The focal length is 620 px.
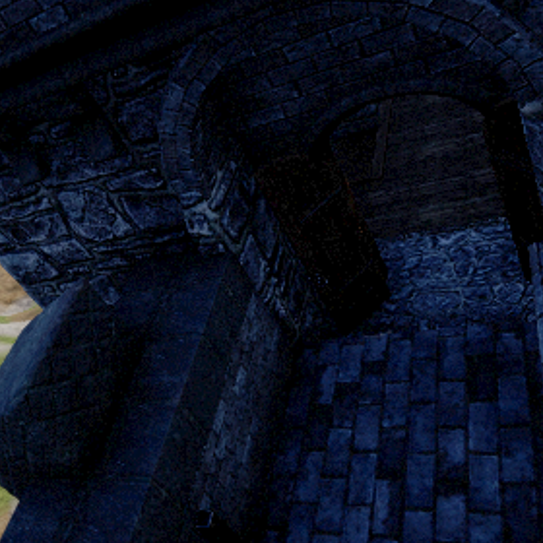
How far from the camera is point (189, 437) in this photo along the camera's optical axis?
17.2 ft

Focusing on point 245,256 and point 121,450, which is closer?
point 121,450

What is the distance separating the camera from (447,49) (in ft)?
18.5

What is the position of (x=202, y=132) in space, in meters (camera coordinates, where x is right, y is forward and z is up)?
(-0.69, 5.88, 1.35)

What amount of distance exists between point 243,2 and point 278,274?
3.61m

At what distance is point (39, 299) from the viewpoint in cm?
805

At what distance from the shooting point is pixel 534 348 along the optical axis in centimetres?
624

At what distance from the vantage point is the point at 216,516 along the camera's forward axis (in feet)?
16.7

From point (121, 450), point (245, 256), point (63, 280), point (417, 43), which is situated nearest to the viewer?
point (121, 450)

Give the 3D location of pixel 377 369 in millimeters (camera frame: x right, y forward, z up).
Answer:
(1066, 6805, -1010)

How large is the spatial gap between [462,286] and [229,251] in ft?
9.90

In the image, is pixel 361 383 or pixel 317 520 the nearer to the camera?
pixel 317 520

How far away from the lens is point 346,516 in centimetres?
580

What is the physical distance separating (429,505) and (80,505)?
2.92 m

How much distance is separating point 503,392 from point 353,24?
361cm

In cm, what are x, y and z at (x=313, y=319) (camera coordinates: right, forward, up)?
(47, 796, -57)

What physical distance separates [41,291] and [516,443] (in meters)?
5.68

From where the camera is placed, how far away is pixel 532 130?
483cm

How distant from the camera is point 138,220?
257 inches

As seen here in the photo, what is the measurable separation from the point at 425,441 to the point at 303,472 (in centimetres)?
120

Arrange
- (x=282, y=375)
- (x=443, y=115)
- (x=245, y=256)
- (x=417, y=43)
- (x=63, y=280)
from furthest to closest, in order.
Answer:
(x=443, y=115), (x=63, y=280), (x=282, y=375), (x=245, y=256), (x=417, y=43)

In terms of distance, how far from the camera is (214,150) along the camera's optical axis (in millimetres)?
6242
